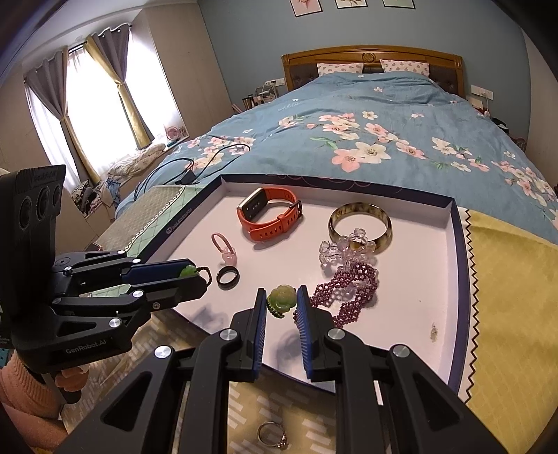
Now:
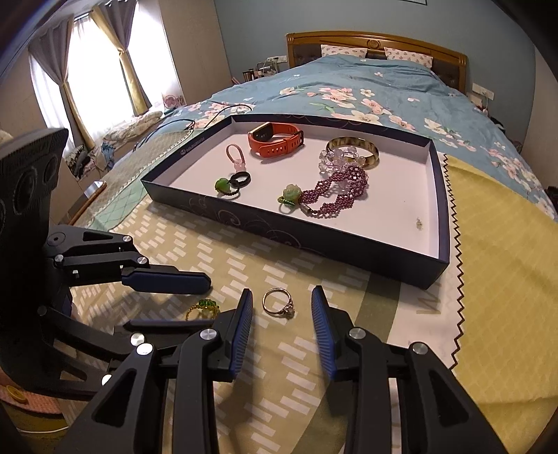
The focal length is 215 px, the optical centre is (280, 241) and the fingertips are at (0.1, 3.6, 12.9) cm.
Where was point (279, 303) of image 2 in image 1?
[274, 435]
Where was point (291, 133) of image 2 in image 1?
[287, 203]
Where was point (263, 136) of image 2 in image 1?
[256, 207]
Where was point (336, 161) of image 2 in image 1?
[340, 252]
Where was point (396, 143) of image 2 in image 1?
[412, 205]
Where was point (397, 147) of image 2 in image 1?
[413, 209]
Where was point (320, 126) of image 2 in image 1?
[321, 189]
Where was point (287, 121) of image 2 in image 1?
[283, 182]
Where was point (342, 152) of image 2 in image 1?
[348, 240]
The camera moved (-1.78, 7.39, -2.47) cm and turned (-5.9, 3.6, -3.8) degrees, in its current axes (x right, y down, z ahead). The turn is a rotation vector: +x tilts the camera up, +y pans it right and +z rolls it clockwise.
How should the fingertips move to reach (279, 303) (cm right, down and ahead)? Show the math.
Match in image 1: (274, 435)
Lens distortion: too large to triangulate
Depth ≈ 13.1 cm
Right of the camera = (x - centre x) × depth / focal length = (279 - 280) × 13.1 / 215 = -0.1 cm
Down from the camera = (y - centre y) × depth / focal length = (303 - 241) × 13.1 / 215 = 3.8 cm
Offset = (right, down, depth) - fingertips = (-0.1, 3.8, 13.1) - (0.1, 3.6, 12.9) = (-0.2, 0.2, 0.2) cm
If I closed now, would that point be between the fingertips? yes
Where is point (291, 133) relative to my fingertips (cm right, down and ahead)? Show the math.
Match in image 1: (287, 203)
Lens distortion: too large to triangulate
Depth ≈ 27.0 cm
Right of the camera ≈ 1.6 cm
Down from the camera ≈ -14.9 cm
Offset = (right, down, depth) - fingertips = (1.6, -14.9, 27.0) - (0.1, 3.6, 12.9) = (1.5, -18.5, 14.1) cm
If I closed now, would that point be between the fingertips? no
